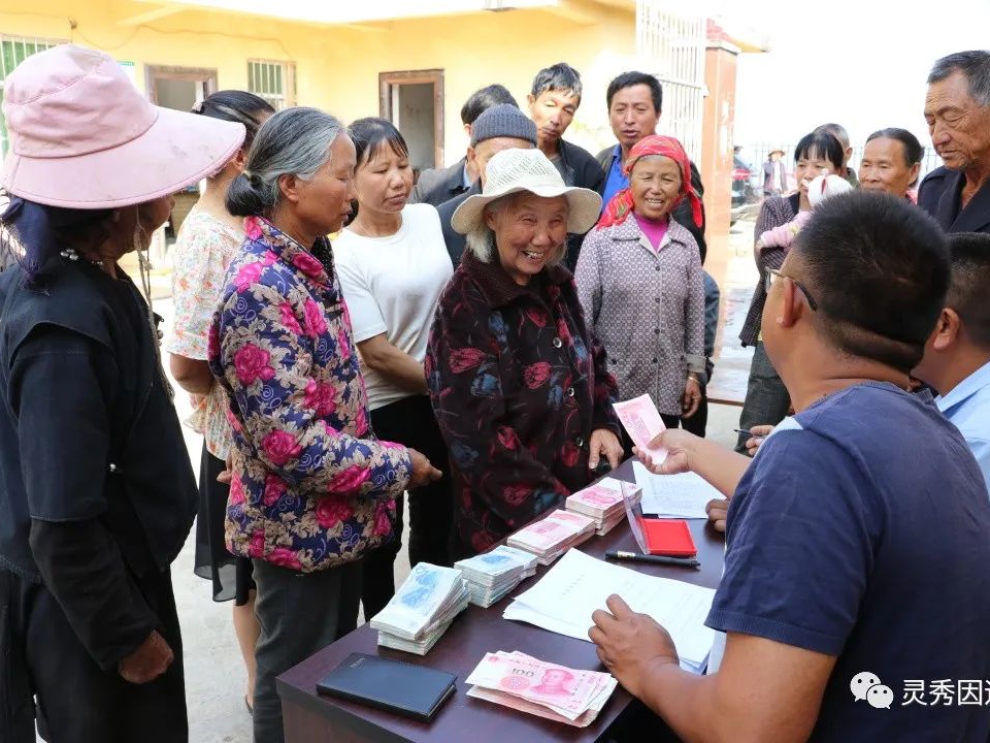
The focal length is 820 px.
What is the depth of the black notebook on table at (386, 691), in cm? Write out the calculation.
Edges: (333, 669), (447, 700)
Physical span across the line of sight ≈ 19.4 cm
Span in the image = √((447 - 333)² + (700 - 669)²) = 118 px
Distance = focal length · physical span / span in the image = 820 · 19.4 / 118 = 134.8 cm
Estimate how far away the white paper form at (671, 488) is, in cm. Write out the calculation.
Edges: (634, 478), (723, 498)
Physical span across the line of sight ≈ 24.8 cm
Span in the image = √((723 - 634)² + (498 - 478)²) = 91 px
Distance = focal length · physical span / span in the image = 820 · 24.8 / 91 = 223.5 cm
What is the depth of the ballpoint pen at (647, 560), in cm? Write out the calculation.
Edges: (605, 555), (700, 563)
Physical span across the line of sight ≈ 21.2 cm
Span in the image = √((700 - 605)² + (563 - 555)²) = 95 px
Distance = focal length · physical span / span in the image = 820 · 21.2 / 95 = 183.0 cm
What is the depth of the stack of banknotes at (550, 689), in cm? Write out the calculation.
Edges: (473, 670), (606, 703)
Physical span across the line of sight ≈ 22.0 cm
Span in the image = √((606 - 473)² + (703 - 670)²) = 137 px
Distance = focal length · physical span / span in the image = 820 · 22.0 / 137 = 131.7 cm
